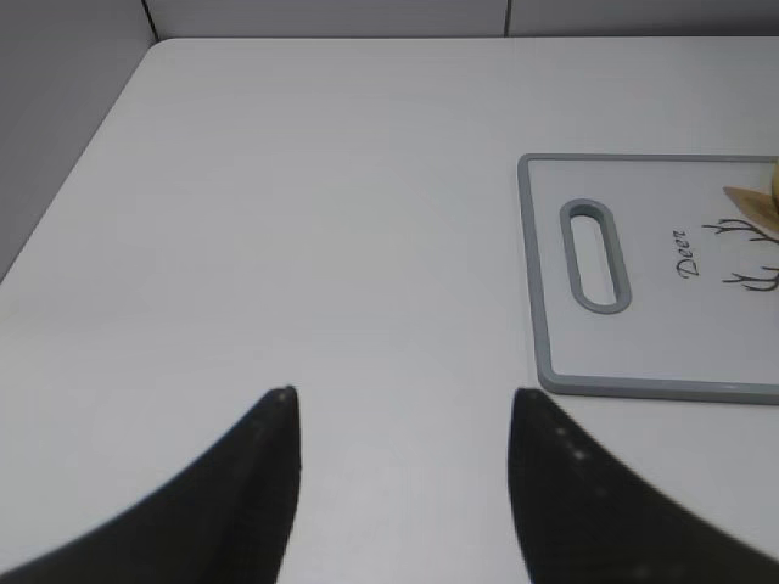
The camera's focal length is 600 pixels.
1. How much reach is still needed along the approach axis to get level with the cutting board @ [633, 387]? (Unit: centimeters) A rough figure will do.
About 22cm
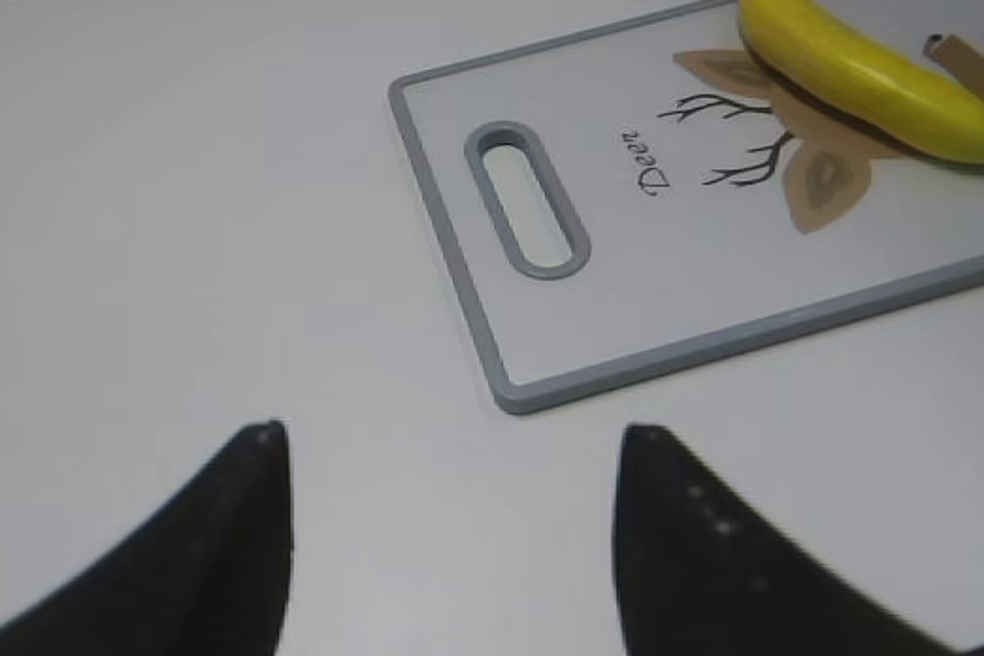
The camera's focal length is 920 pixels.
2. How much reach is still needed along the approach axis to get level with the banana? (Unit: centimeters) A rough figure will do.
About 35cm
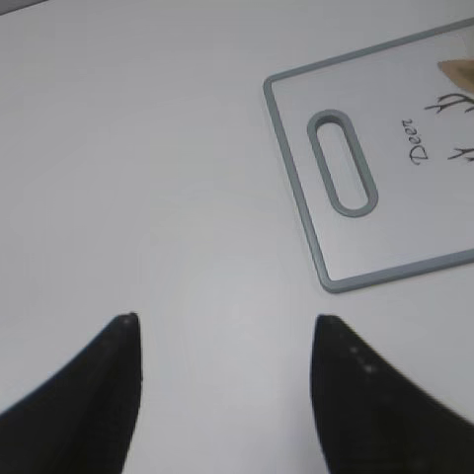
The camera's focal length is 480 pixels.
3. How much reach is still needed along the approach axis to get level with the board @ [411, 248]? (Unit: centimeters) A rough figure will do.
About 26cm
